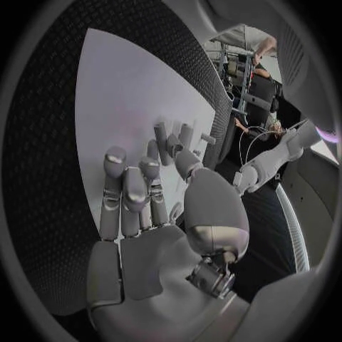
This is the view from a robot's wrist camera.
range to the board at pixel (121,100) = 0.089 m
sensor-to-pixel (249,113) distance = 0.851 m
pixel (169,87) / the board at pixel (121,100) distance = 0.081 m
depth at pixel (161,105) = 0.133 m
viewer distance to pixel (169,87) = 0.130 m
